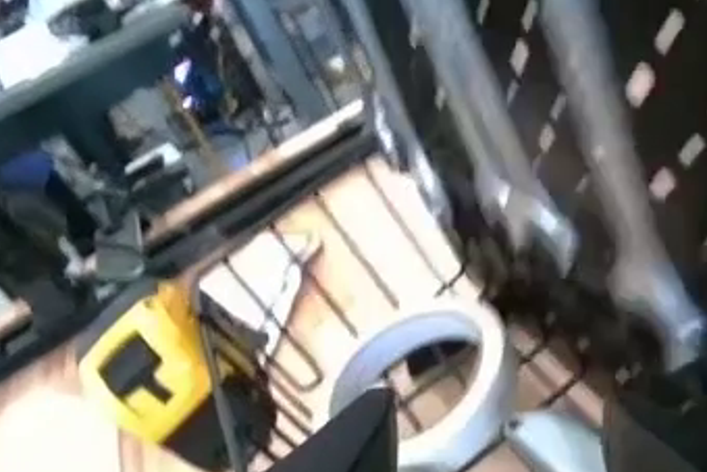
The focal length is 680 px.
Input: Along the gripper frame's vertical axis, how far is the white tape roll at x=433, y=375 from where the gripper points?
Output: down by 4.4 inches
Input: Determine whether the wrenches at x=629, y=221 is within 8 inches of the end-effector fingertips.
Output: yep
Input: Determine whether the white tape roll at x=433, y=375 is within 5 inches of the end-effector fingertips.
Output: nope
